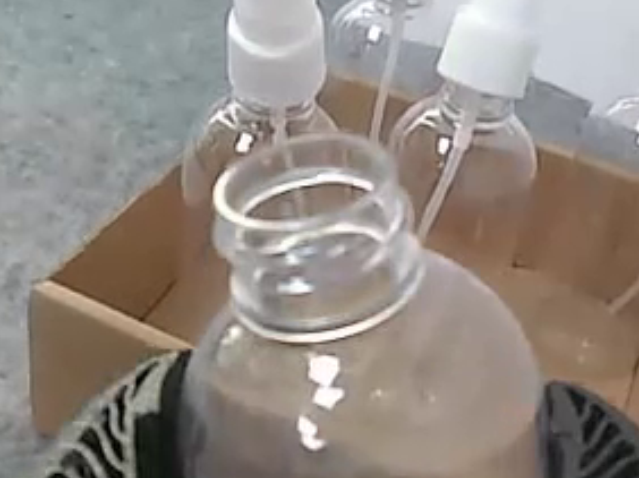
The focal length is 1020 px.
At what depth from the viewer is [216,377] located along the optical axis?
0.12 metres

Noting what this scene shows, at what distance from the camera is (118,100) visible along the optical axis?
0.50 meters

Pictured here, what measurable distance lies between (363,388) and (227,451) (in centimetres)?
1.8

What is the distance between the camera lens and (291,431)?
116 millimetres

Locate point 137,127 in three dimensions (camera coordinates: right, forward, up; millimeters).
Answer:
(-84, 482, 52)

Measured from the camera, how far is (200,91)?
0.52 metres

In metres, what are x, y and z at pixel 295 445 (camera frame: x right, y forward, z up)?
(-0.003, 0.116, -0.023)

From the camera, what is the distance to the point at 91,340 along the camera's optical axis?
29.0 cm

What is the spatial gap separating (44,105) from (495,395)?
1.321 ft

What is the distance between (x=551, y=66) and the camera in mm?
594

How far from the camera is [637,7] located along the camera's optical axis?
542mm

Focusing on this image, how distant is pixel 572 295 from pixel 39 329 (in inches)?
8.47

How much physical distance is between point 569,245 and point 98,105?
0.23 m

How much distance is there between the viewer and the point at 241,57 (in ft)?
0.84

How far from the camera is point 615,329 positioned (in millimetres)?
403

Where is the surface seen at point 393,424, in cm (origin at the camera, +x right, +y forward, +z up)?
(0.8, 11.4, -2.1)
